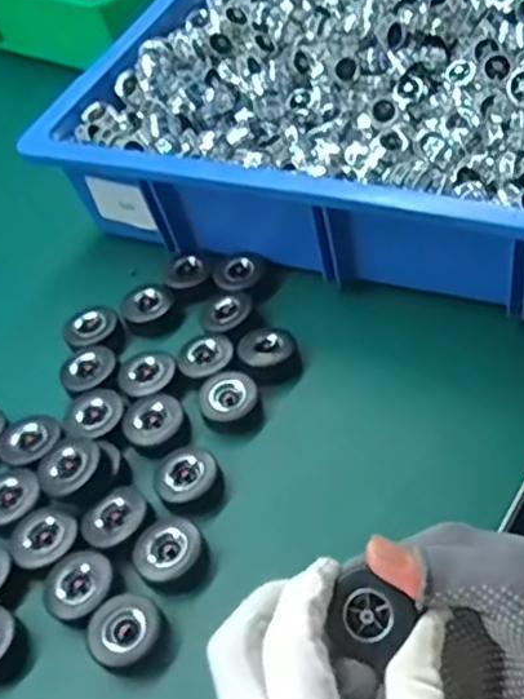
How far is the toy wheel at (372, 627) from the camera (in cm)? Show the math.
Edges: (382, 579), (334, 658)
Real span ≈ 3.8 cm
Span in the image = √((382 - 334)² + (658 - 579)²) = 92 px
Focal length ≈ 760 px
Distance from the camera = focal length × real span / span in the image = 760 × 3.8 / 92 = 31.4 cm
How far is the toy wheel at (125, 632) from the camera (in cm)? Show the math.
Edges: (125, 593), (124, 672)
Real span ≈ 4.1 cm
Span in the image = √((125 - 124)² + (672 - 593)²) = 79 px
Distance from the camera = focal length × real span / span in the image = 760 × 4.1 / 79 = 39.4 cm
